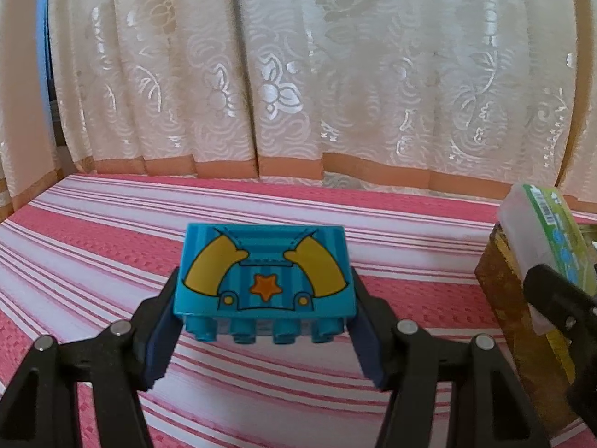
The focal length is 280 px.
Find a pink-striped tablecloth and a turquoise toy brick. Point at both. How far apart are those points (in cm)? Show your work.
Pink-striped tablecloth: pixel (111, 245), depth: about 27.6 cm
Turquoise toy brick: pixel (265, 277), depth: about 9.6 cm
Offset across the image: about 17.0 cm
Depth offset = 27.6 - 9.6 = 18.0 cm
Total distance = sqrt(offset across the image^2 + depth offset^2) = sqrt(17.0^2 + 18.0^2) = 24.8 cm
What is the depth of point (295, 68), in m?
0.30
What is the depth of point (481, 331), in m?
0.16
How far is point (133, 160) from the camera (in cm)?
43.9
